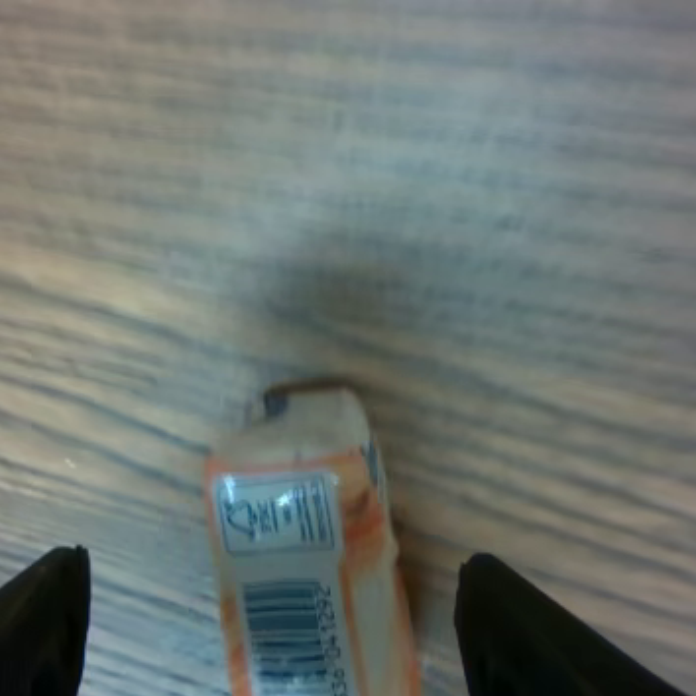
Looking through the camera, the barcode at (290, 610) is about 99 mm away.
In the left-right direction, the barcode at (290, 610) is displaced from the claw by 2 mm right.
